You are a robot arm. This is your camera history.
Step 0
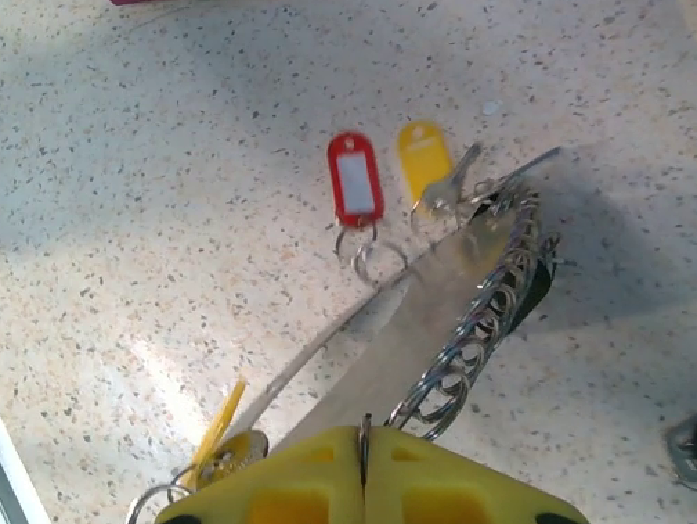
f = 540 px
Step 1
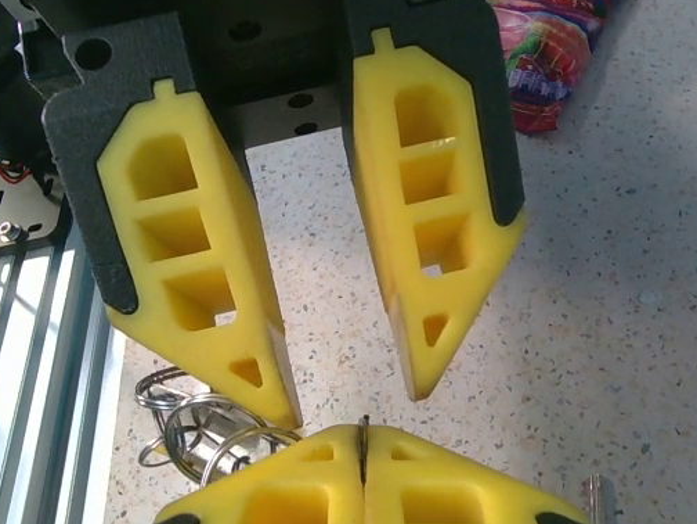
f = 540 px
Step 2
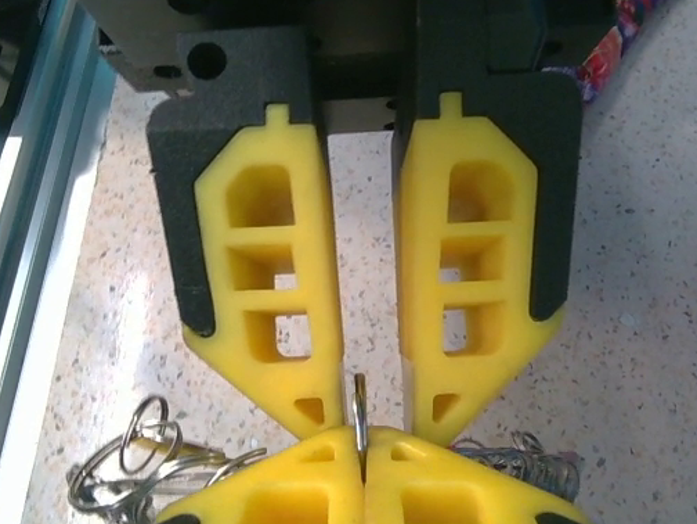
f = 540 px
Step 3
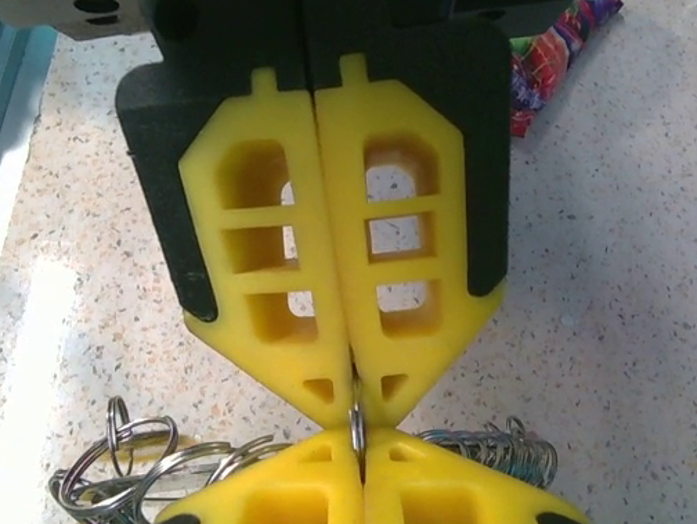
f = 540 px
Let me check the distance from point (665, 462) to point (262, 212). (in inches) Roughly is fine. 11
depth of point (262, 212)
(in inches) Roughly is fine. 3
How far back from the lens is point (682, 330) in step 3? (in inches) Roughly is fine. 11
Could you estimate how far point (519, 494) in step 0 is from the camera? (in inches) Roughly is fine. 3
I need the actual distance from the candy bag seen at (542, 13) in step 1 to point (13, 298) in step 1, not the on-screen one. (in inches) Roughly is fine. 15
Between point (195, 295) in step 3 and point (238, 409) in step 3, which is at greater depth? point (238, 409) in step 3
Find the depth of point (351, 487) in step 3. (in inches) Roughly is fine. 3
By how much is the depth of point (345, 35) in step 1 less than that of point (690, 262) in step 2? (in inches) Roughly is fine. 7
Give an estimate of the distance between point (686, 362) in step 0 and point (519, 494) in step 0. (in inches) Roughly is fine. 7
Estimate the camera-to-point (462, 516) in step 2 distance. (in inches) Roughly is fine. 3
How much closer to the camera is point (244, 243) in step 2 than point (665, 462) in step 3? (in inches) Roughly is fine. 7
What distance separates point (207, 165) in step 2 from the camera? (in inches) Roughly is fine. 3
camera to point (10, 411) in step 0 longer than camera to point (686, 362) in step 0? Yes.
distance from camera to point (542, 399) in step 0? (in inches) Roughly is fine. 9
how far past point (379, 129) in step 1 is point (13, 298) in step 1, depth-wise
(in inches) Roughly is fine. 10
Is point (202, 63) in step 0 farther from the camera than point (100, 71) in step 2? No.
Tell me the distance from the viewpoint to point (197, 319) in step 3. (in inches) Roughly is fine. 3
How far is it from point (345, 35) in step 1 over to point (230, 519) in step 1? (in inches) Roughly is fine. 3
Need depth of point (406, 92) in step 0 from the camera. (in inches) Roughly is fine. 10
